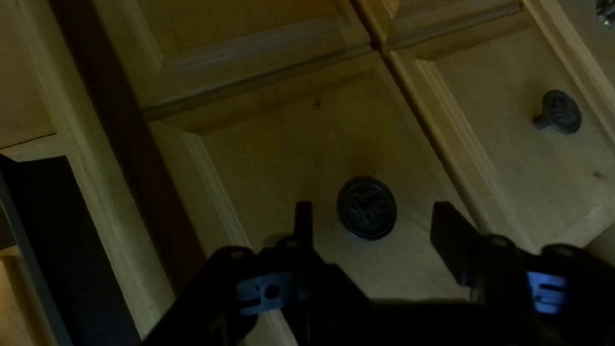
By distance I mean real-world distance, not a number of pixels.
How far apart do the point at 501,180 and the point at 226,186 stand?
16.7cm

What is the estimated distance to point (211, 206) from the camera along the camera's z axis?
16.1 cm

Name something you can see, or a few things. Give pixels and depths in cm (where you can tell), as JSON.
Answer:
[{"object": "metal fitting", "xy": [607, 14]}, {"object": "round knob", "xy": [366, 207], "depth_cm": 16.4}]

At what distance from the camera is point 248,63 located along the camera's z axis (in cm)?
18.3

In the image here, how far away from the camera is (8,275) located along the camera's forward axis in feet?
1.394

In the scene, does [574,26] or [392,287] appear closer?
[392,287]

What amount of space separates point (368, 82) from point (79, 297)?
0.700 feet

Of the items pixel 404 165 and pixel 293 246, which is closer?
pixel 293 246

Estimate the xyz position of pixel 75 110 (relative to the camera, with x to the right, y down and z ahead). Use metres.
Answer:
(-0.101, -0.028, 0.151)

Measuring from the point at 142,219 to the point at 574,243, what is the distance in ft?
0.832

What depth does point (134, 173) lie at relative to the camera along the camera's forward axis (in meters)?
0.154

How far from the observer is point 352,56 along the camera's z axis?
0.692ft

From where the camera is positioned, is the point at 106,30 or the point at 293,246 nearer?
the point at 293,246

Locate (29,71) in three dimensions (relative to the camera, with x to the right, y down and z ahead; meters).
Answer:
(-0.258, -0.096, 0.325)

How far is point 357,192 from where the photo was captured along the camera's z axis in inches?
6.49

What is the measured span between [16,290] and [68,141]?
15.53 inches

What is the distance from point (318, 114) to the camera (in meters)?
0.189

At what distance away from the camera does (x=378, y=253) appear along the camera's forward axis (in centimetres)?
18.3
